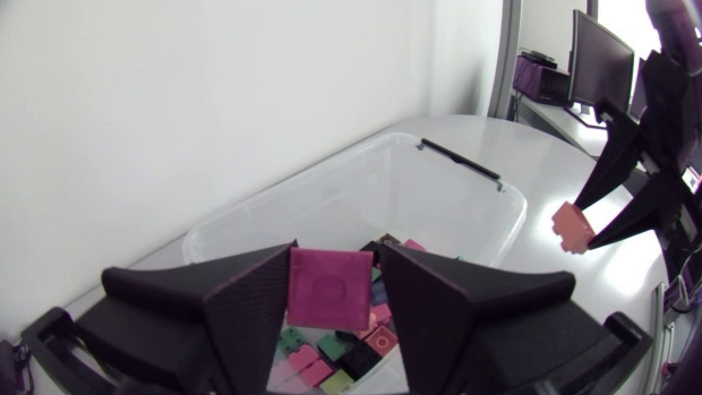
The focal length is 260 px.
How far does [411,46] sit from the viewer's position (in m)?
0.654

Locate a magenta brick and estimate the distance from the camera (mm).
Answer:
(328, 292), 92 mm

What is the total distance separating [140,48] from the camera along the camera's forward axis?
225mm

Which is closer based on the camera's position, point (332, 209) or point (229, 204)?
point (332, 209)

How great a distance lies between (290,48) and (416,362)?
493 millimetres

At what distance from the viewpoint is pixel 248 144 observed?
45.0 centimetres

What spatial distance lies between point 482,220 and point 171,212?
0.491 meters

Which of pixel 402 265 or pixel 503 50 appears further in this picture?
pixel 503 50

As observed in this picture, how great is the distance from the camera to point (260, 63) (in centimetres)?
38.7

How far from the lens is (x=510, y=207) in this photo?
0.746 feet

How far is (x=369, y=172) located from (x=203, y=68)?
12.07 inches

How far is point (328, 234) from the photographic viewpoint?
1.007ft

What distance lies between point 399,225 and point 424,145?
13.1cm

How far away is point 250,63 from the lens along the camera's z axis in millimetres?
373

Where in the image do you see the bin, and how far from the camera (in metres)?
[327,199], 0.279 metres

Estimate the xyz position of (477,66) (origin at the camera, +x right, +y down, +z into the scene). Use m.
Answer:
(0.660, -0.659, 1.079)

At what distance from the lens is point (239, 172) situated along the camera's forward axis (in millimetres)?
463

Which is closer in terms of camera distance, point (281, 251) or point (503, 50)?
point (281, 251)

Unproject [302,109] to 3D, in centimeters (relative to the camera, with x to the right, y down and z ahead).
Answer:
(-9.9, -18.3, 50.3)
